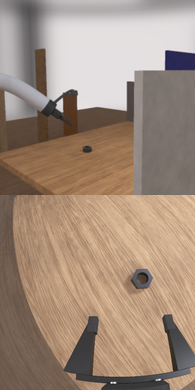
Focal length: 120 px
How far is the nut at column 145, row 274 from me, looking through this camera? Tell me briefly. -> Maybe 23.4 cm.
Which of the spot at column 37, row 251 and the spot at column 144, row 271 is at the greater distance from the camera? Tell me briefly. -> The spot at column 37, row 251.
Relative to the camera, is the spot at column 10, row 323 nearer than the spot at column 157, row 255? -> No
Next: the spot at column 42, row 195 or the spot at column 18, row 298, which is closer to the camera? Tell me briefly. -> Closer: the spot at column 42, row 195
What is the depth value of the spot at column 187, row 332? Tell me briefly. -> Looks like 21.5 cm.
